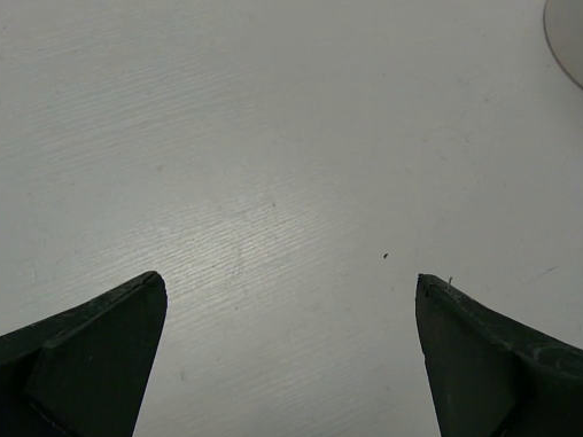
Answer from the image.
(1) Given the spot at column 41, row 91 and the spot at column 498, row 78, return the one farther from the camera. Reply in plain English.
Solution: The spot at column 498, row 78 is farther.
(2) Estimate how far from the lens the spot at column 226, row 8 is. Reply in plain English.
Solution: Roughly 15.4in from the viewpoint.
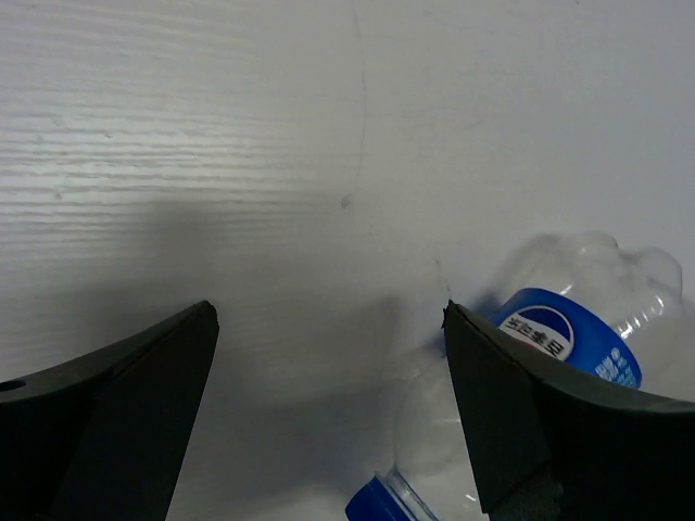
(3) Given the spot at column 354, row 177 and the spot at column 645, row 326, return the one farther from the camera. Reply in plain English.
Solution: The spot at column 645, row 326 is farther.
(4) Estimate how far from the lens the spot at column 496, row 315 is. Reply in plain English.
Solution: Roughly 7.3in from the viewpoint.
